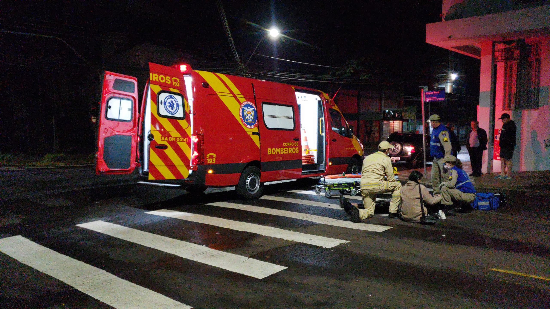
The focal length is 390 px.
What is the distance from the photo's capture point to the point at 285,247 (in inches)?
219

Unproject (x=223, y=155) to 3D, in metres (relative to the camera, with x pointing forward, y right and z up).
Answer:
(8.52, -1.11, -0.03)

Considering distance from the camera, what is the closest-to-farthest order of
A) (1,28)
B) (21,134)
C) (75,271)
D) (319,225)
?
(75,271) → (319,225) → (1,28) → (21,134)

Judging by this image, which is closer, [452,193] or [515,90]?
[452,193]

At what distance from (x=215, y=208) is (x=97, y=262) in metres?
3.53

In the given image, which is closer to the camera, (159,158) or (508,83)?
(159,158)

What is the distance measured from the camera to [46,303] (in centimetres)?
385

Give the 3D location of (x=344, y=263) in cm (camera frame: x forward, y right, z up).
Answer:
(490, 88, -137)

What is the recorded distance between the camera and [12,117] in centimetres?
2672

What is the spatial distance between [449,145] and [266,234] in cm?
492

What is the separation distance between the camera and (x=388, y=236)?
6.15 metres

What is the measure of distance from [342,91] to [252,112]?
3028 cm

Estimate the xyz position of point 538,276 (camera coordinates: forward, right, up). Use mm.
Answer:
(4371, 2950, -1373)

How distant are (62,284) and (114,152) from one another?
15.9 ft

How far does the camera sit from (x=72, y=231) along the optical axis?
6.59 meters

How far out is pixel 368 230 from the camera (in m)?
6.52

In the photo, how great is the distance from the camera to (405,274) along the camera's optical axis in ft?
14.7

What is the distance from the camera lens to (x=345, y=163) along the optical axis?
11852 mm

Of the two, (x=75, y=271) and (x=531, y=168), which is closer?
(x=75, y=271)

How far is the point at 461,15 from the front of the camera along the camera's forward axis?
1388 cm

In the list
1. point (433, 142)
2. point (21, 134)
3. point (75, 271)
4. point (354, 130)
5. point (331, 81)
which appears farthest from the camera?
point (354, 130)

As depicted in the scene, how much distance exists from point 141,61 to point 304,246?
2901cm

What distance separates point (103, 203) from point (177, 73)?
355 centimetres
